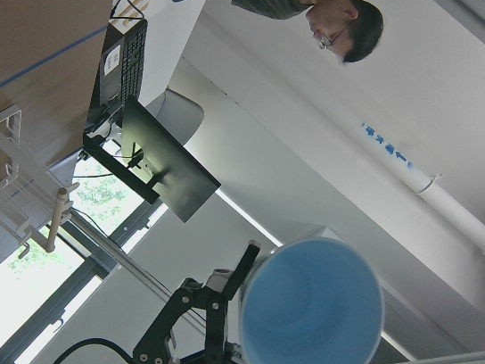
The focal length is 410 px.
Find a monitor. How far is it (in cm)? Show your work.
Pixel: (160, 161)
Edges: (122, 123), (202, 203)
Span in the image = sqrt((202 - 122)^2 + (203 - 123)^2) = 113 px
True span ≈ 31.6 cm
Distance from the camera = focal length * true span / span in the image = 410 * 31.6 / 113 = 114.7 cm
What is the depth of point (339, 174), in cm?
239.9
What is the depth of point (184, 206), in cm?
130.5
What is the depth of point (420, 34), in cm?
224.5
